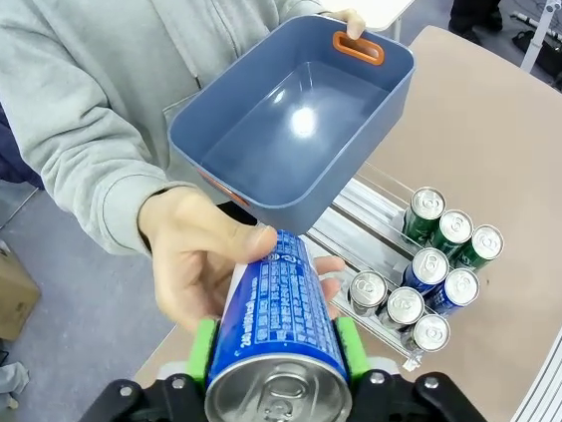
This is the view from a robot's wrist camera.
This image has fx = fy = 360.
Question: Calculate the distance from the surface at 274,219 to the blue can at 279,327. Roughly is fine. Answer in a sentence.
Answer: That's roughly 10 inches.

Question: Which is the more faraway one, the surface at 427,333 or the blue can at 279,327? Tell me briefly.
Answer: the surface at 427,333

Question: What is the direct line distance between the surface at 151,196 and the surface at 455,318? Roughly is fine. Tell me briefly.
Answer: Around 21 inches, point to point.

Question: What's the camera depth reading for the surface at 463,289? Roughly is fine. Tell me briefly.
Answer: About 17 inches.

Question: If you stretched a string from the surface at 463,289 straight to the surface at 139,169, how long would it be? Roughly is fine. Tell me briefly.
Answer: 17 inches

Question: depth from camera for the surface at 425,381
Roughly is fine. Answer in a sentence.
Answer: It's about 4 inches away.

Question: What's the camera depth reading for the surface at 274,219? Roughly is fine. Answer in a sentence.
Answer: I'd estimate 14 inches.

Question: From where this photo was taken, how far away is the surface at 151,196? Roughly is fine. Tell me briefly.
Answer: Around 10 inches.

